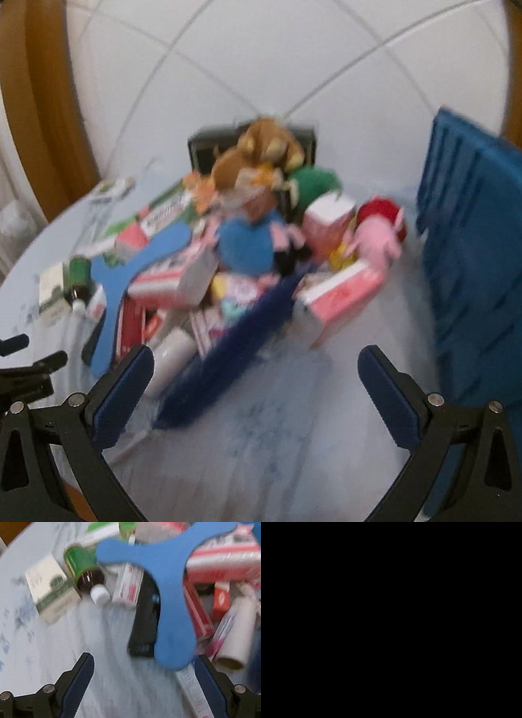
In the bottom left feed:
- the black remote at pixel (145, 619) how wide
[m] A rough figure will do.
= 0.03
- Compare the white tube at pixel (234, 635) with the blue three-armed boomerang at pixel (165, 565): which one is closer to the camera?
= white tube
- What's the camera depth reading for the green-labelled brown bottle at pixel (87, 571)? [m] A rough figure will do.
= 0.25
